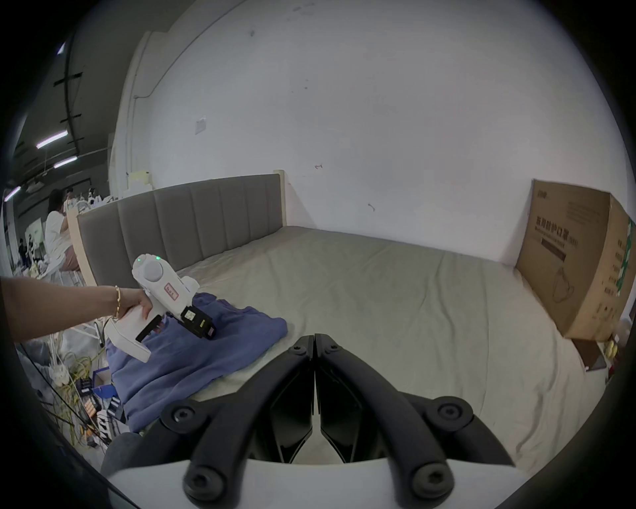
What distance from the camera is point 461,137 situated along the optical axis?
625mm

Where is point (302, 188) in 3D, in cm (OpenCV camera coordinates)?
(-9.8, -42.9, 116.4)

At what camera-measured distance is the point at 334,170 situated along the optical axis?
40.43 inches

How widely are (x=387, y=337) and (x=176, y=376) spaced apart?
45.6 cm

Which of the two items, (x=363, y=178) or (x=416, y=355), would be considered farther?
(x=363, y=178)

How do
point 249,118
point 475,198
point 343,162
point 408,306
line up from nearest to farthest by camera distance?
point 408,306 < point 475,198 < point 343,162 < point 249,118

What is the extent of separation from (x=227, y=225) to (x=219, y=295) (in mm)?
456

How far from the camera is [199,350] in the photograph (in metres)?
0.319

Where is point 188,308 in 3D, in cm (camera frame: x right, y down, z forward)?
(-26.7, 11.1, 31.9)

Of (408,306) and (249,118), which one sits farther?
(249,118)

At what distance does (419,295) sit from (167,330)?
72.1cm

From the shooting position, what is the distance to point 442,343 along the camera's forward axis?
13.43 inches

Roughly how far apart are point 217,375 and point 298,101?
4.523ft

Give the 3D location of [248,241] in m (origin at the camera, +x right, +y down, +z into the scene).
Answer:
(-0.388, -0.074, 1.010)

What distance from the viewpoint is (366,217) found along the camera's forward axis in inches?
41.05

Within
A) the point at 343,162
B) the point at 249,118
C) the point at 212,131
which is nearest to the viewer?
the point at 343,162

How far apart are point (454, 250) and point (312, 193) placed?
91.2cm

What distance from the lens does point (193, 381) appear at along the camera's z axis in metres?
0.249

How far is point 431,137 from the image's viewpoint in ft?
2.319

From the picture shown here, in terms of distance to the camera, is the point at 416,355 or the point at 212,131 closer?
the point at 416,355

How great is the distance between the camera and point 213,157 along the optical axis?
1465mm

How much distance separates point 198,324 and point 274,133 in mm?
1252

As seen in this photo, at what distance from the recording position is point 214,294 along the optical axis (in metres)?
0.536
